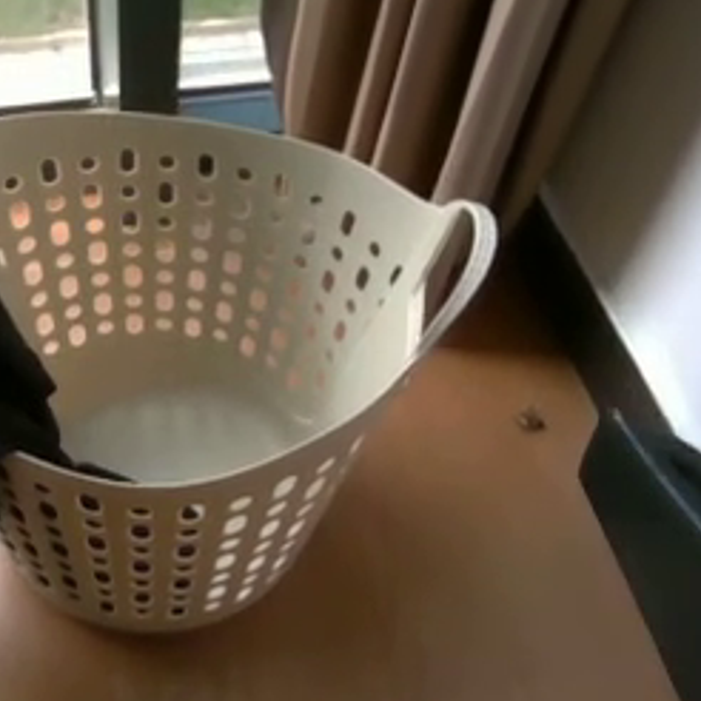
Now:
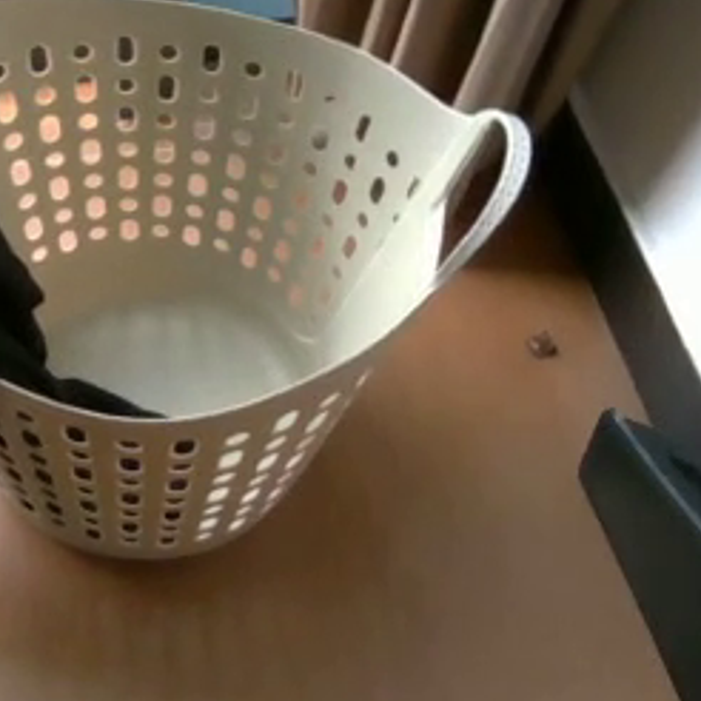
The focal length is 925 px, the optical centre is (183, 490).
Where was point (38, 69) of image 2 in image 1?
[49, 180]
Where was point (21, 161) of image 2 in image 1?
[33, 262]
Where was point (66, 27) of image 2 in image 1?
[74, 142]
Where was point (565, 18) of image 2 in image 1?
[531, 123]
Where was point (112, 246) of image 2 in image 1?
[118, 339]
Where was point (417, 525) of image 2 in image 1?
[420, 595]
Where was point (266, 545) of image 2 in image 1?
[275, 619]
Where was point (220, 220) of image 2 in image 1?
[219, 312]
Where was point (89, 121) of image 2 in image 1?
[96, 225]
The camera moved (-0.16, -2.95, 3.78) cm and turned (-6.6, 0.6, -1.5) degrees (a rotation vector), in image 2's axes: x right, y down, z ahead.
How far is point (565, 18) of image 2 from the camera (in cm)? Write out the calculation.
Match in image 1: (531, 123)
Lens distortion: too large to triangulate
Estimated depth ≈ 93.5 cm
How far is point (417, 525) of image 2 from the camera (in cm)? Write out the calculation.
Match in image 1: (420, 595)
Lens distortion: small
Corrected for the turn = (420, 595) rotated by (6.6, -0.6, 1.5) degrees = (407, 494)
Parallax in y = 494 − 525 = -31 px
Pixels from centre = 494 − 490 = 4 px
Depth = (focal length × move down − pixels from centre × move ahead) / parallax = (925 × (-2.95) − 4 × 3.78) / (-31) = (-2728.75 − 15.12) / (-31) = -2743.87 / (-31) = 88.5 cm
